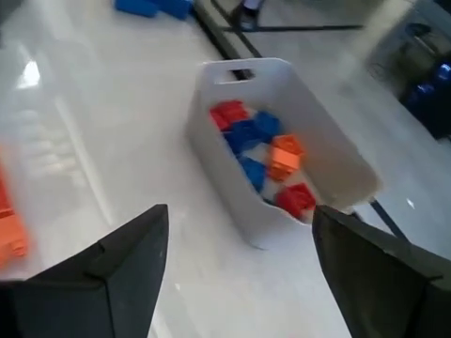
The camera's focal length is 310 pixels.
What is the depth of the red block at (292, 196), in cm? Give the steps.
Actual span ≈ 3.2 cm
Opposite edges: (284, 188), (306, 210)
Span in pixels = √((306 − 284)² + (210 − 188)²) = 31 px
Depth = focal length × actual span ÷ span in pixels = 310 × 3.2 ÷ 31 = 32.0 cm
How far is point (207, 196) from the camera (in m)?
0.326
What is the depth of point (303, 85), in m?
0.361
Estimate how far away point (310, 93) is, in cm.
35.5
